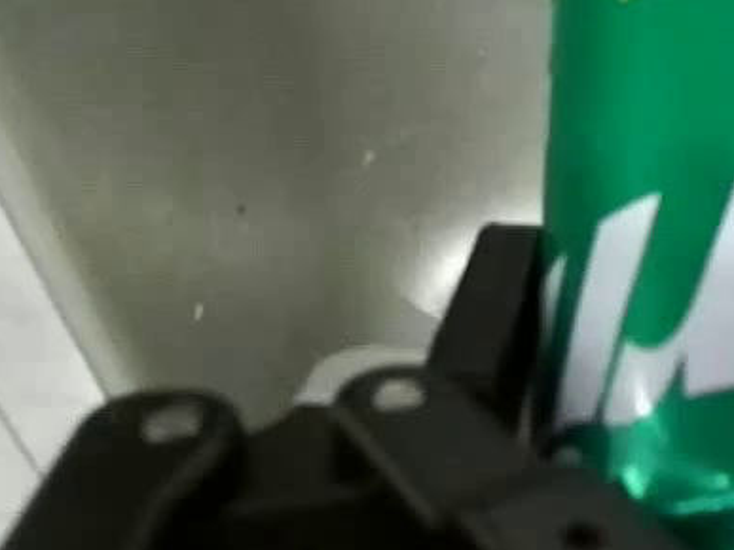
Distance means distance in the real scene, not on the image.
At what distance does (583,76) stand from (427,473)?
0.063 metres

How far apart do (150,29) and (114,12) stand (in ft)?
0.038

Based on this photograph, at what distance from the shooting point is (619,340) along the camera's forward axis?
0.438 feet

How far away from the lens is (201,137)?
245 millimetres

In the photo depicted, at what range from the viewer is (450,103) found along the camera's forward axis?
318mm

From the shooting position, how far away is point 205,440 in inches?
4.63

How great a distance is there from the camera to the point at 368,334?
0.333 metres

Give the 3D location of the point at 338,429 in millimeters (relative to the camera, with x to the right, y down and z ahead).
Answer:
(-2, 13, 121)

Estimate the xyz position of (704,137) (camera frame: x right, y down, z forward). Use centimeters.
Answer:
(3.4, -1.4, 13.7)

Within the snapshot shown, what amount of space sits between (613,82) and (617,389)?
1.44 inches

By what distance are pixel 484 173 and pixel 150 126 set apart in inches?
4.81

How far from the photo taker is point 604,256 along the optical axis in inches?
5.50

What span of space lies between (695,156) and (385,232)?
7.74 inches

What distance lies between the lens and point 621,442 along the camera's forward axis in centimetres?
12.8

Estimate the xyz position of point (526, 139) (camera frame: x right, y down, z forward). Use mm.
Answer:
(38, -32, 325)

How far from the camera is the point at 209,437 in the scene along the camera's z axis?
0.118 meters

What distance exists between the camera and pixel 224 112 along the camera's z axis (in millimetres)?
253
